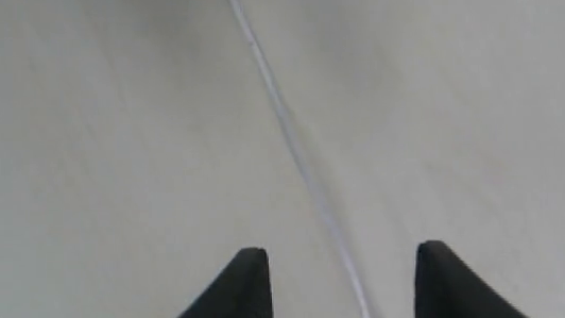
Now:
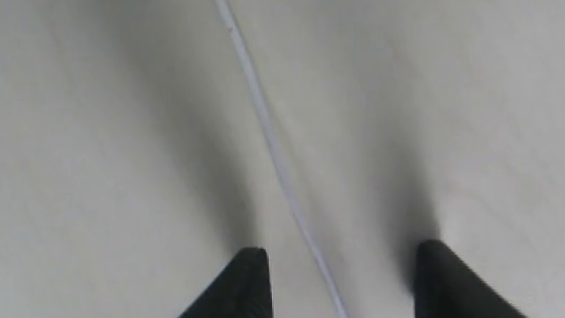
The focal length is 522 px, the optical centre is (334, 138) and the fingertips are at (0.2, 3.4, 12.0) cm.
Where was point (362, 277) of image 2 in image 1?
[367, 242]
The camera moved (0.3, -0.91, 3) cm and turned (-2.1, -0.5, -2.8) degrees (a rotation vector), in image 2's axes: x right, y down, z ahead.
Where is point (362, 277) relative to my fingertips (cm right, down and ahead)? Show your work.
In image 1: (367, 242)
Lens distortion: small
Without the rotation = (367, 242) rotated by (2.1, 0.5, 2.8) degrees = (367, 224)
Shift in y = 224 - 277 = -53 px
Pixels from centre = 224 - 138 = 86 px
Depth = (focal length × move down - pixels from centre × move ahead) / shift = (522 × (-0.91) - 86 × 3) / (-53) = (-475.02 - 258) / (-53) = -733.02 / (-53) = 13.8 cm
Right of the camera = (x - centre x) × depth / focal length = (362 - 334) × 13.8 / 522 = 0.7 cm
Down from the camera = (y - centre y) × depth / focal length = (277 - 138) × 13.8 / 522 = 3.7 cm
Offset = (right, down, depth) - fingertips = (0.7, 3.7, 13.8) - (0.2, 3.4, 12.0) = (0.5, 0.3, 1.8) cm
Between the fingers? no
